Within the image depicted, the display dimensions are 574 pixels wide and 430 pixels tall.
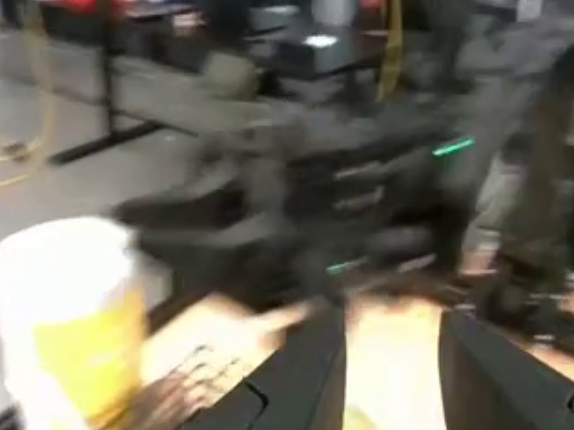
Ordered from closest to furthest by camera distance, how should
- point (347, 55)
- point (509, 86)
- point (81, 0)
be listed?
1. point (509, 86)
2. point (347, 55)
3. point (81, 0)

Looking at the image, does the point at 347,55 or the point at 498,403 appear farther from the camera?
the point at 347,55

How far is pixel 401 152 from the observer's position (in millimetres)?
364

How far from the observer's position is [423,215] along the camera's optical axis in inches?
14.86

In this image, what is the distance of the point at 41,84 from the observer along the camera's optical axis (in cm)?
398.6

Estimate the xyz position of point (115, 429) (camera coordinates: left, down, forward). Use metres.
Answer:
(0.143, 0.180, 0.503)

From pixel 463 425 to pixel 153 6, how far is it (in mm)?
2673

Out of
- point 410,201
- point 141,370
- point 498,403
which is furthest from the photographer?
point 141,370

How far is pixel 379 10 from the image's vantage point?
10.142 ft

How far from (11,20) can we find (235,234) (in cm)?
542.4

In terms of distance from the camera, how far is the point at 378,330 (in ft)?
2.479

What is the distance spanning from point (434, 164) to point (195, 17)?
2274 mm

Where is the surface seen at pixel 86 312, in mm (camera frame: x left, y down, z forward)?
(150, 74, 455)

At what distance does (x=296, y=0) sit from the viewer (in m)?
3.445

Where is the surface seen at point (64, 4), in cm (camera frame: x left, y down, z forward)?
(92.3, -88.0, 256.5)

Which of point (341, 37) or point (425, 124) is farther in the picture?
point (341, 37)

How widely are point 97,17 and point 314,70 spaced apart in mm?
1020

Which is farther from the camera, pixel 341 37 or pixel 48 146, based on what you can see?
pixel 48 146

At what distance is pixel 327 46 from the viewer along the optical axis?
2.258m

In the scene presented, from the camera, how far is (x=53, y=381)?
47.6 centimetres

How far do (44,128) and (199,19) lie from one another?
54.71 inches

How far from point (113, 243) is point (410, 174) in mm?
263

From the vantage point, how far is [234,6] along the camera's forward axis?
2.360 meters
